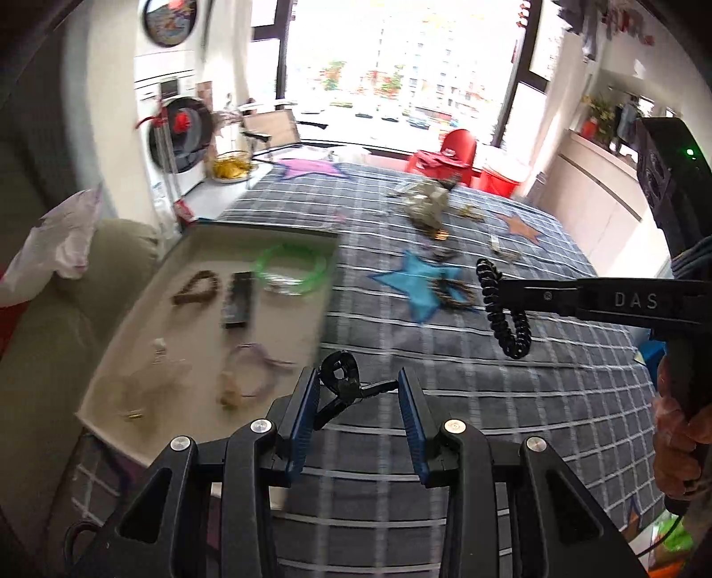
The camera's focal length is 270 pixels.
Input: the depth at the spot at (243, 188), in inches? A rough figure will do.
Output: 64 in
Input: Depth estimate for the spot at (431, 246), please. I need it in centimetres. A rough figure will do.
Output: 39 cm
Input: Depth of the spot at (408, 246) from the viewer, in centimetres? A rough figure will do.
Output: 39 cm
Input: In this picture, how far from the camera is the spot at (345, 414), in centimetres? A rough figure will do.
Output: 21 cm
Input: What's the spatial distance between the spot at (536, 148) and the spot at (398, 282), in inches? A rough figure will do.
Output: 85 in
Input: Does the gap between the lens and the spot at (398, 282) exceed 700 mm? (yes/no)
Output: no
